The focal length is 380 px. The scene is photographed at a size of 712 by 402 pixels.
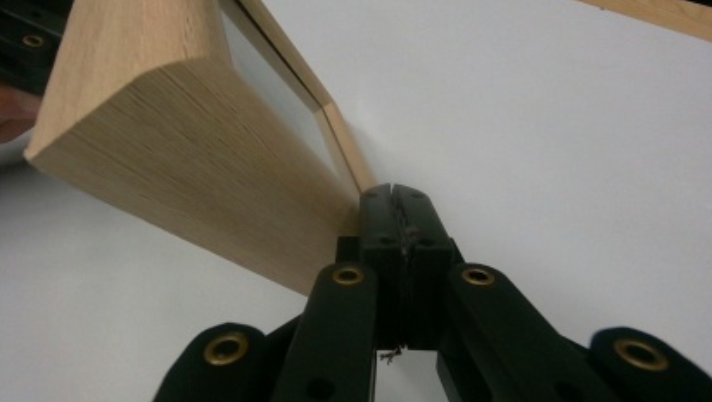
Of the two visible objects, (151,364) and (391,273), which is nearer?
(391,273)

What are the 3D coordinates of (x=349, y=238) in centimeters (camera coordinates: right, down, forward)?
(-0.1, 0.9, 8.9)

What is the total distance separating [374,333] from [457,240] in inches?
4.54

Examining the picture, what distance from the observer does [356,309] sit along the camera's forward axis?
63mm

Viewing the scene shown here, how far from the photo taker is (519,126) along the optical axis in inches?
8.19

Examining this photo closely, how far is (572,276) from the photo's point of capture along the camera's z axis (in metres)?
0.153

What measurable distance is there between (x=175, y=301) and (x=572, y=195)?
0.186 m

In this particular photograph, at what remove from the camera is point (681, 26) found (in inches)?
11.43

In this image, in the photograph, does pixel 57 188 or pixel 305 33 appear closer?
pixel 57 188

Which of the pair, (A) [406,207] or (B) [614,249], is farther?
(B) [614,249]

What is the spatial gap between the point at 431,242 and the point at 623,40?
26.6 cm

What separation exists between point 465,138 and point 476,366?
0.510 feet

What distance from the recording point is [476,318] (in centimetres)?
6.1

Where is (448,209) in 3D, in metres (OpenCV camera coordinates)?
(0.044, 0.004, 0.177)

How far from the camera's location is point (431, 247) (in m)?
0.076

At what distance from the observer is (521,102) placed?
8.68 inches

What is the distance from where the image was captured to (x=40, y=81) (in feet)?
0.396

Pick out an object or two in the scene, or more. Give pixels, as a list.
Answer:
- block [187, 156]
